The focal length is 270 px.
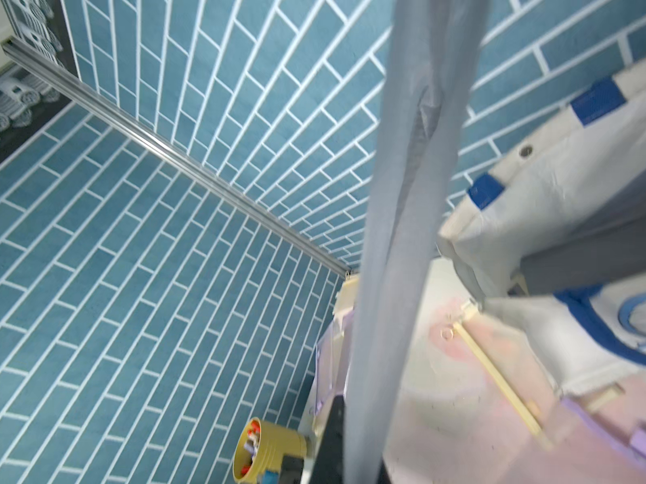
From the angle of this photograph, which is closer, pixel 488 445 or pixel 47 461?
pixel 488 445

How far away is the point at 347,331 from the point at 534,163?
0.550m

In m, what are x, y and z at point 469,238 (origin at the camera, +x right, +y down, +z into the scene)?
(0.202, -0.004, 0.359)

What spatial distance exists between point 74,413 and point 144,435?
13.8 centimetres

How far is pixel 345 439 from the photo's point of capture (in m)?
0.071

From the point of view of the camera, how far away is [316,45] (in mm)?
388

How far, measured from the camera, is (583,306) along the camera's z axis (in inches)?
7.86

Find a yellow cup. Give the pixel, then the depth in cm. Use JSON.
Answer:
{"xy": [265, 449], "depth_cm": 59.3}

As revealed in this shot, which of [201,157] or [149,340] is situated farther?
[201,157]

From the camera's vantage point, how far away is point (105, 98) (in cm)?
66.4

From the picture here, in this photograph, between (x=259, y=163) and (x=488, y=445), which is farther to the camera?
(x=259, y=163)

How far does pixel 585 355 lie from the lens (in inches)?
10.92

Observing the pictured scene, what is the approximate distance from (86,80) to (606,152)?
3.085ft

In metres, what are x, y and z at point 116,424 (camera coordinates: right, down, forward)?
(-0.433, 0.359, 0.592)

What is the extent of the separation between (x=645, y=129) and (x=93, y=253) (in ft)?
3.062

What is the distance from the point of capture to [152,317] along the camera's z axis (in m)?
0.661

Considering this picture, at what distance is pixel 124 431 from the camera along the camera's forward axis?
0.597 metres

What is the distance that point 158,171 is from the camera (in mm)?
720
